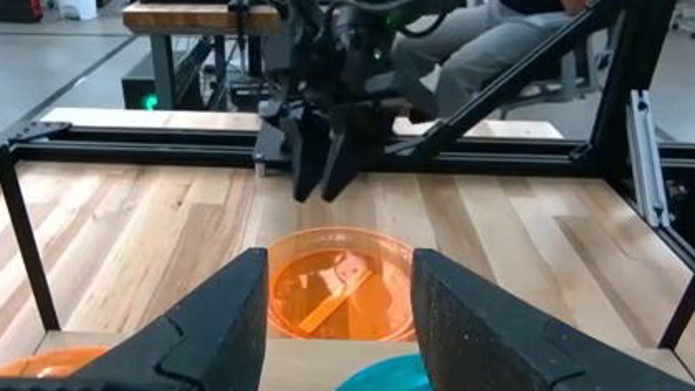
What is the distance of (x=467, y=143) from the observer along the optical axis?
708 mm

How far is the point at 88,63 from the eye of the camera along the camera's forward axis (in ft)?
11.961

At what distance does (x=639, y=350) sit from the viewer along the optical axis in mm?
380

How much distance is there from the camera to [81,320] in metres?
0.414

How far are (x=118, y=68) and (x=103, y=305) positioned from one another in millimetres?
3429

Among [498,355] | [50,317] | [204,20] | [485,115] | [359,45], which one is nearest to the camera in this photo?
[498,355]

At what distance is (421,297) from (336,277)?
14.94 inches

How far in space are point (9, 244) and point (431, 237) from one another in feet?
1.364

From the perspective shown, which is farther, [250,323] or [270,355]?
[270,355]

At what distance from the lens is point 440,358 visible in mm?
91

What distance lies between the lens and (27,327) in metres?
0.402

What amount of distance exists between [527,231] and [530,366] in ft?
1.747

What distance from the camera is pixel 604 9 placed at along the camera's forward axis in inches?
23.22

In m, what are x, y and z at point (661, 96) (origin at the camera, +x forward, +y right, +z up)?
(3.124, 1.739, 0.552)

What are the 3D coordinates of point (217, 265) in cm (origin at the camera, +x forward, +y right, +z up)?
(48.8, -12.1, -6.5)

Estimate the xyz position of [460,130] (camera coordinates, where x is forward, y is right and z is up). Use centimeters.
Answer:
(65.6, 13.4, 7.9)

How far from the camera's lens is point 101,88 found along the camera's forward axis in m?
3.113

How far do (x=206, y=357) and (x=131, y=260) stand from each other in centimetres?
46.3

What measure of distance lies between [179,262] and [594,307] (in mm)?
365

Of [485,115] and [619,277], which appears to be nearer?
[619,277]

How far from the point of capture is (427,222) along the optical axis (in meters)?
0.574

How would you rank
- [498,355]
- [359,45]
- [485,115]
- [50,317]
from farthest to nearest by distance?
[485,115] > [359,45] > [50,317] > [498,355]

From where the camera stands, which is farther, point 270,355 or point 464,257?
point 464,257
